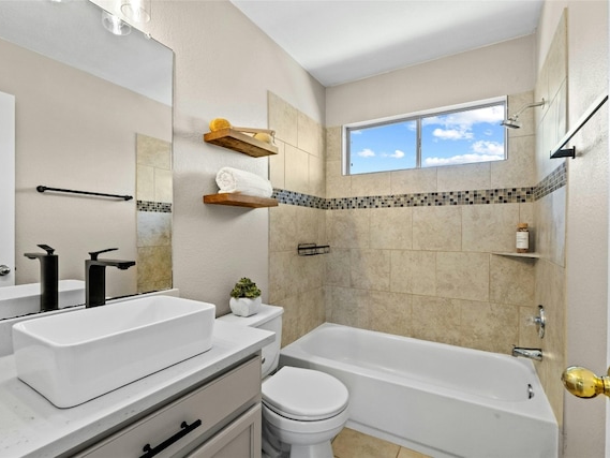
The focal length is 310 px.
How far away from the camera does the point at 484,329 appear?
92.3 inches

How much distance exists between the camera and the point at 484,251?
235 cm

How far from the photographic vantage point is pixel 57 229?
1152mm

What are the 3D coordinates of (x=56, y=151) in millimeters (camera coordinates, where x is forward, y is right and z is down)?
(1145, -896, -279)

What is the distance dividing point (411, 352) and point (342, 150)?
1851 millimetres

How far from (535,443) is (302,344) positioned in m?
1.52

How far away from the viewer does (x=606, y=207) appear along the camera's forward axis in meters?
1.00

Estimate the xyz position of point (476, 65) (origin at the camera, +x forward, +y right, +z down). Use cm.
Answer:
(238, 132, -125)

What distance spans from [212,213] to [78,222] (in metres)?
0.70

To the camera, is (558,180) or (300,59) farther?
(300,59)

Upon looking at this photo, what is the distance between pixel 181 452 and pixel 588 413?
143 centimetres

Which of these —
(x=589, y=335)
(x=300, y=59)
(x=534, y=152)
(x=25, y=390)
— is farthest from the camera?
(x=300, y=59)

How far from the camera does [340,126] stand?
294 cm

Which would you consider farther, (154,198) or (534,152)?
(534,152)

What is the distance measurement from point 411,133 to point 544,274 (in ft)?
4.92

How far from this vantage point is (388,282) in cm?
270

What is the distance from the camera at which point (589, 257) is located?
3.73ft

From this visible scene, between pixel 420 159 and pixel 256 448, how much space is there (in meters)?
2.37

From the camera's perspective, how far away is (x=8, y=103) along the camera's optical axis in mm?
1031

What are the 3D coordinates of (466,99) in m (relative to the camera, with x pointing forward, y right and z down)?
(2.41, 1.26, -1.01)

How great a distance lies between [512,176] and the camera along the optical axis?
7.38 feet

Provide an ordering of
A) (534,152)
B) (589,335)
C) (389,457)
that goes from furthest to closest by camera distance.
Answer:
1. (534,152)
2. (389,457)
3. (589,335)

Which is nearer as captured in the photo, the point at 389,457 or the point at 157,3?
the point at 157,3
